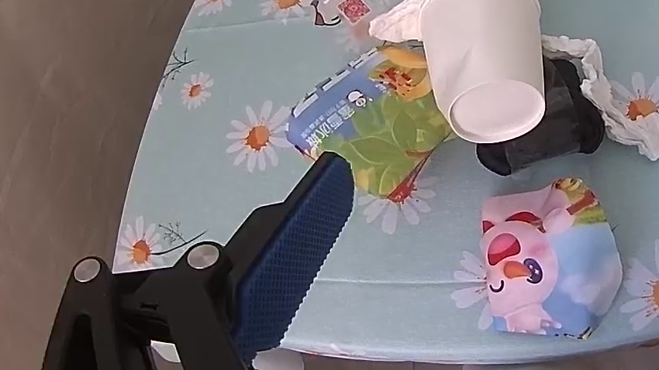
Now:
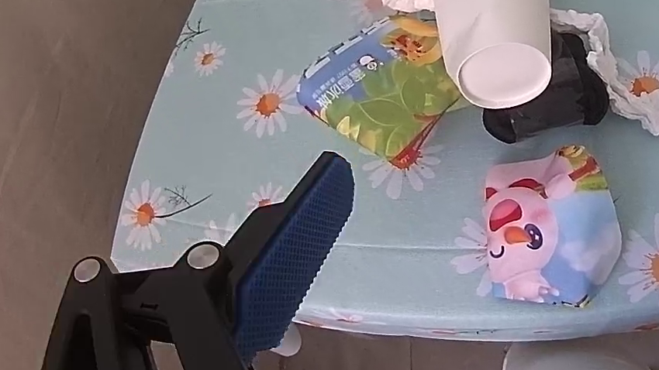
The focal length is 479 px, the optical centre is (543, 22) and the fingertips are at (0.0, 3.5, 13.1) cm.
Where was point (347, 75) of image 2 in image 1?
[336, 112]
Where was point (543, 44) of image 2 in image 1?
[536, 77]
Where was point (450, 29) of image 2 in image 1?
[439, 63]
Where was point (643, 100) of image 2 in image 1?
[639, 124]
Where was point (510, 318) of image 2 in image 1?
[512, 349]
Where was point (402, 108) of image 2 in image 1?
[394, 146]
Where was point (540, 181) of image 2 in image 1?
[538, 215]
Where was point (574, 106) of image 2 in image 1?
[570, 136]
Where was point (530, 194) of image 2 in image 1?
[528, 229]
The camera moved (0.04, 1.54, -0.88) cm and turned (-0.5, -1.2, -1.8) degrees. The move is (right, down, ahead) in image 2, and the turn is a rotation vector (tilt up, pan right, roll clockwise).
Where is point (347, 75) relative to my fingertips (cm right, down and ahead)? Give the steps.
Match in image 1: (336, 112)
Lens distortion: too large to triangulate
Estimated depth ≈ 27.8 cm
Right of the camera ≈ -12.1 cm
Down from the camera ≈ 3.3 cm
From the fingertips = (right, down, depth) − fingertips = (-12.1, 3.3, 27.8) − (0.0, 3.5, 13.1) = (-12.1, -0.2, 14.7) cm
Between the fingers? no
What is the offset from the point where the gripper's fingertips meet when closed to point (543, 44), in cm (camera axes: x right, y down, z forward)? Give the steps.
Match in image 1: (536, 77)
Lens distortion: small
Corrected for the turn = (536, 77) rotated by (0.5, 1.2, 1.8) degrees = (544, 73)
Parallax in y = 73 − 44 = 29 px
Pixels from centre = 73 − 22 = 51 px
Depth = (focal length × move down − pixels from centre × move ahead) ÷ parallax = (479 × 1.54 − 51 × (-0.88)) ÷ 29 = (737.66 − (-44.88)) ÷ 29 = 782.54 ÷ 29 = 27.0 cm
Right of the camera = (x − centre x) × depth ÷ focal length = (543 − 543) × 27.0 ÷ 479 = 0.0 cm
Down from the camera = (y − centre y) × depth ÷ focal length = (44 − 22) × 27.0 ÷ 479 = 1.2 cm
From the fingertips = (right, down, depth) − fingertips = (0.0, 1.2, 27.0) − (0.0, 3.5, 13.1) = (0.0, -2.3, 13.9) cm
Between the fingers? no
